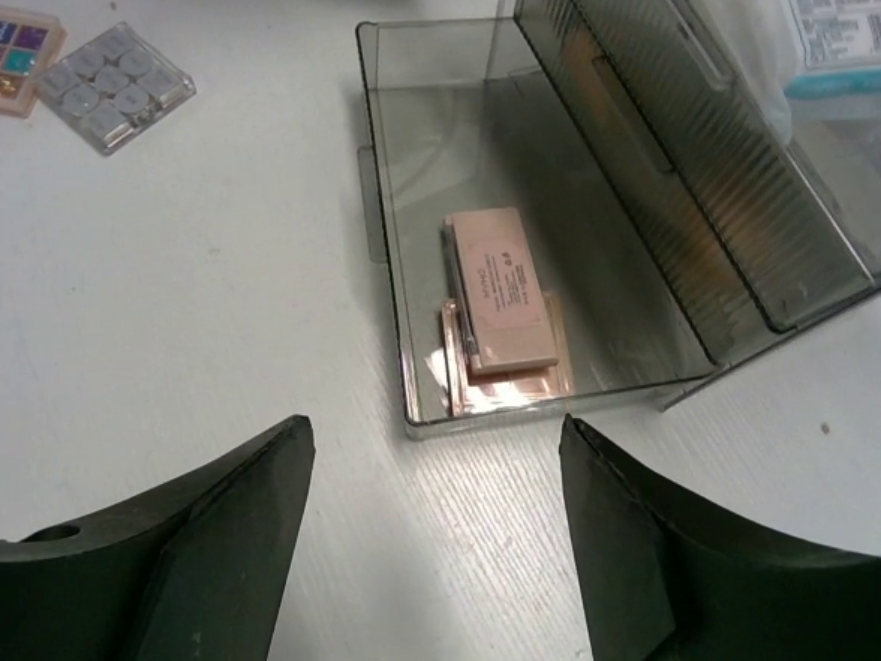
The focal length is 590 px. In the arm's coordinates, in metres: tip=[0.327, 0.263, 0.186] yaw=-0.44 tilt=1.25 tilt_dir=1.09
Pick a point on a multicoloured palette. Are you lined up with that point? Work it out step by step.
Multicoloured palette: at (9, 57)
Where the gripper would land, going straight down: (408, 513)
Offset right in the image ≈ -0.259 m
Offset up in the image ≈ 0.269 m
Image right, in the arm's axes = (cos(yaw), sin(yaw)) = (cos(-0.44), sin(-0.44)) = (0.905, -0.426)
Image up, in the arm's axes = (-sin(yaw), cos(yaw)) = (0.426, 0.905)
Move = offset right * image right + offset up * image up = -0.259 * (0.905, -0.426) + 0.269 * (0.426, 0.905) = (-0.120, 0.354) m
New position = tip + move = (0.327, 0.263) + (-0.120, 0.354) = (0.207, 0.617) m
Distance to move = sqrt((-0.120)^2 + 0.354^2) = 0.374 m
Lined up (within 0.02 m)? 0.374 >= 0.02, so no
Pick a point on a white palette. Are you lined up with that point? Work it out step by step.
White palette: at (117, 86)
Where the gripper would land, going straight down: (408, 513)
Offset right in the image ≈ -0.189 m
Offset up in the image ≈ 0.249 m
Image right, in the arm's axes = (cos(yaw), sin(yaw)) = (cos(-0.44), sin(-0.44)) = (0.905, -0.426)
Image up, in the arm's axes = (-sin(yaw), cos(yaw)) = (0.426, 0.905)
Move = offset right * image right + offset up * image up = -0.189 * (0.905, -0.426) + 0.249 * (0.426, 0.905) = (-0.065, 0.306) m
New position = tip + move = (0.327, 0.263) + (-0.065, 0.306) = (0.262, 0.569) m
Distance to move = sqrt((-0.065)^2 + 0.306^2) = 0.313 m
Lined up (within 0.02 m)? 0.313 >= 0.02, so no
